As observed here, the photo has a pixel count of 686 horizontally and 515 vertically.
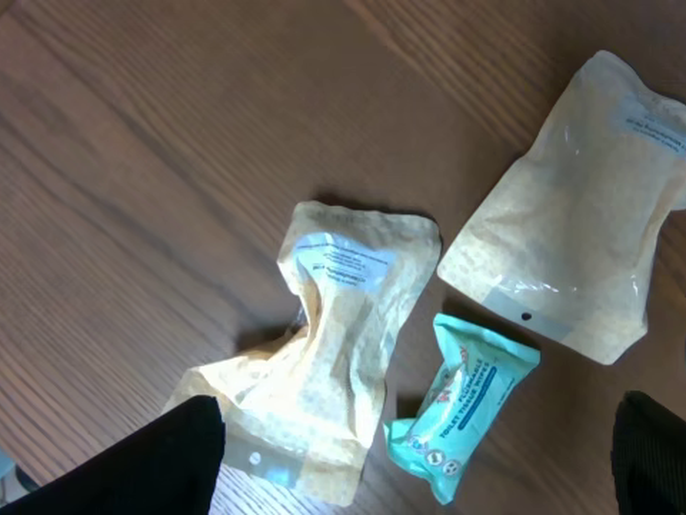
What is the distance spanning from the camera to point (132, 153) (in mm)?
395

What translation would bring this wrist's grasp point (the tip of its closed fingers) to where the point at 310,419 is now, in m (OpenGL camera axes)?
(-0.032, -0.085, -0.249)

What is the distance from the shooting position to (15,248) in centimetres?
40.4

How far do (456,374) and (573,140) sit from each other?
0.192 meters

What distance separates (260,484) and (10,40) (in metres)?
0.416

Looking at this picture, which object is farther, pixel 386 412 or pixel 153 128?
pixel 153 128

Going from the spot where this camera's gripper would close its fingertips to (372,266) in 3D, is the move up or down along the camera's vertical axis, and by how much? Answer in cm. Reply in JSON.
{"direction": "up", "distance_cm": 2.7}

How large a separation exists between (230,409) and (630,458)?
0.302 m

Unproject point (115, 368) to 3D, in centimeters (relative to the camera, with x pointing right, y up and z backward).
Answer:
(-18.2, -8.9, -39.1)

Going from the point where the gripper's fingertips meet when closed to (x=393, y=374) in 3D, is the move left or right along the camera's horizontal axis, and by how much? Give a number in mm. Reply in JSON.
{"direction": "right", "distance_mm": 32}

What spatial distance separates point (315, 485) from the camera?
1.137 ft

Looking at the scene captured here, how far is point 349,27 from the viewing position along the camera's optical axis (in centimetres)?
37.8

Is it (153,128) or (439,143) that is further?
(153,128)

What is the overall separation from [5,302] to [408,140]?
352 millimetres

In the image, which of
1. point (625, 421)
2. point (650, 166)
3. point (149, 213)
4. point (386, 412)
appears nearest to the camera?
point (625, 421)

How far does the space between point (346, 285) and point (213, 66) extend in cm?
21.7

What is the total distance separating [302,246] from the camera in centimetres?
31.3

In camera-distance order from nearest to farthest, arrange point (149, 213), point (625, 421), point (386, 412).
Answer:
point (625, 421), point (386, 412), point (149, 213)

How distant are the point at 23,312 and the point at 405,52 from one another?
37.5cm

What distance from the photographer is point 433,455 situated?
1.048 feet

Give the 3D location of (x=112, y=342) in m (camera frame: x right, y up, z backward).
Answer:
(-0.184, -0.068, -0.392)

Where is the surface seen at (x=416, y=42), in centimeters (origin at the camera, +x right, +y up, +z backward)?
(6.0, 17.4, -37.1)

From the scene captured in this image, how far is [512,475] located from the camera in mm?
351

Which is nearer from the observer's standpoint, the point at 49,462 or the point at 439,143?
the point at 439,143

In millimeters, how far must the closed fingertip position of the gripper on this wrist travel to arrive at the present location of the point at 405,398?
282

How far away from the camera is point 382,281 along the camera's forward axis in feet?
1.096

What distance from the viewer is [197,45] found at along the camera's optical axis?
39.1 cm
